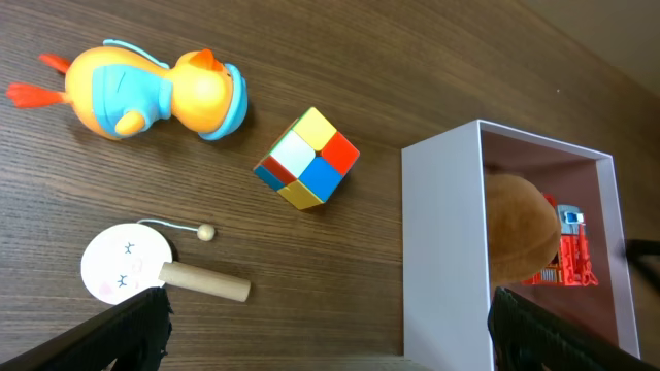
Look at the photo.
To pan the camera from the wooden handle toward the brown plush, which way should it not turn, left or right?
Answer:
Left
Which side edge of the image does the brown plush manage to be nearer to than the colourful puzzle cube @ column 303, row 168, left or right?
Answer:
Right
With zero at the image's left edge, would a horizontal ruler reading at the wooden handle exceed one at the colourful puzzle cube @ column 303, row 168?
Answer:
No
